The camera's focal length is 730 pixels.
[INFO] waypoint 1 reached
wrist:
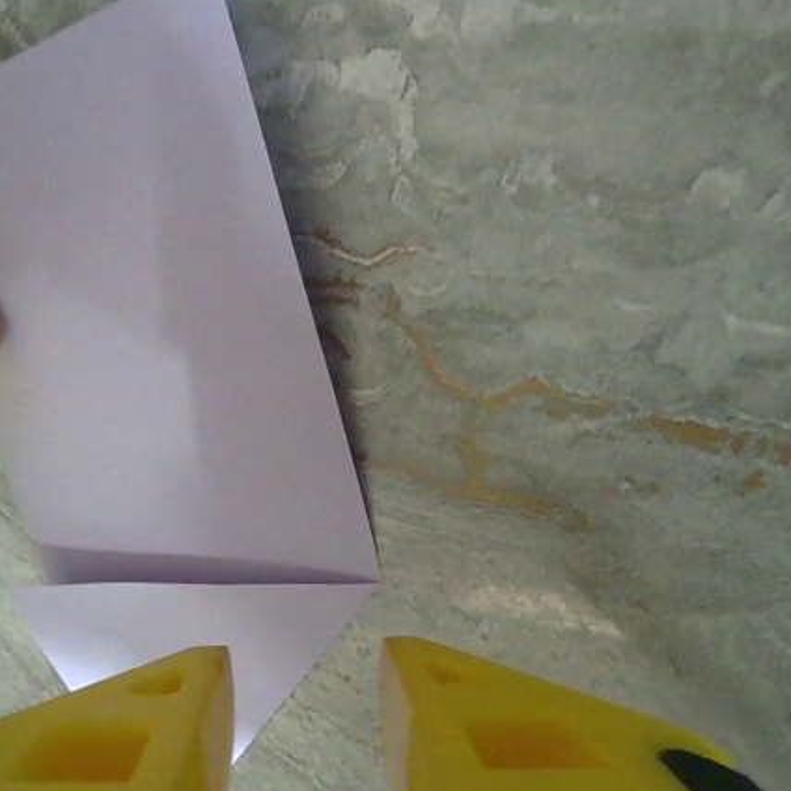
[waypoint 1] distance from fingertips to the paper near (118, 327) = 7.6 cm
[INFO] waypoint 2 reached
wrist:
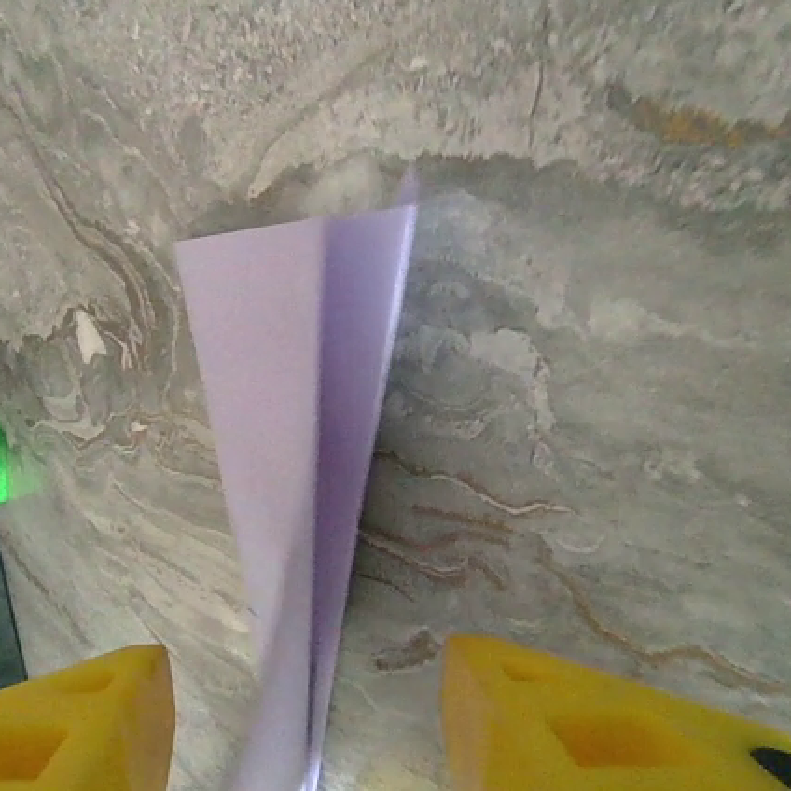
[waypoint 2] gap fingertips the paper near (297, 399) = 7.4 cm
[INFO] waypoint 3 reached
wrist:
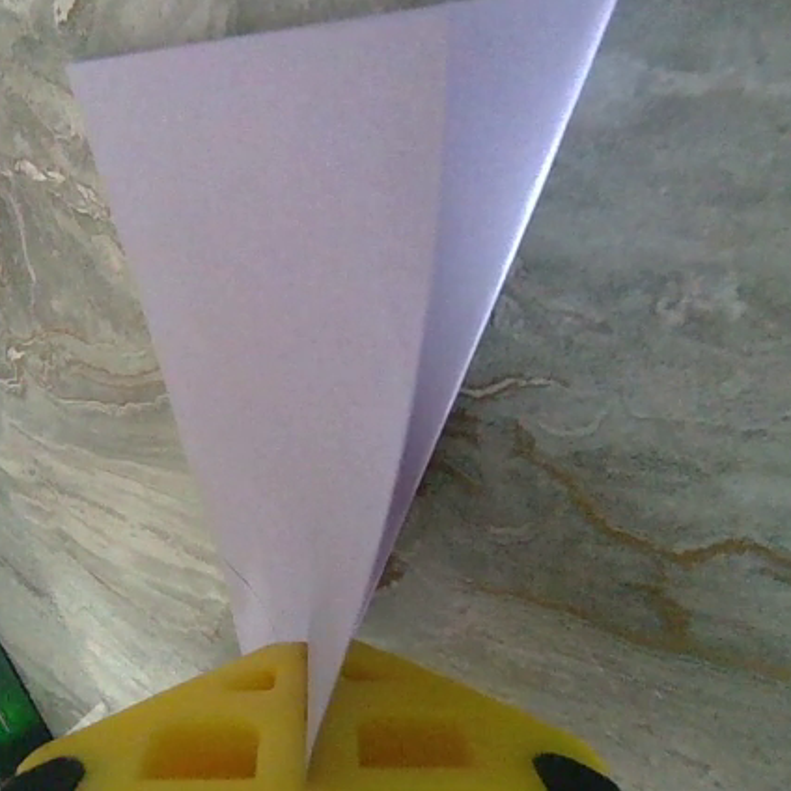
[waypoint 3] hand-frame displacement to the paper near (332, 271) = right by 0.3 cm, up by 4.7 cm, forward by 2.3 cm
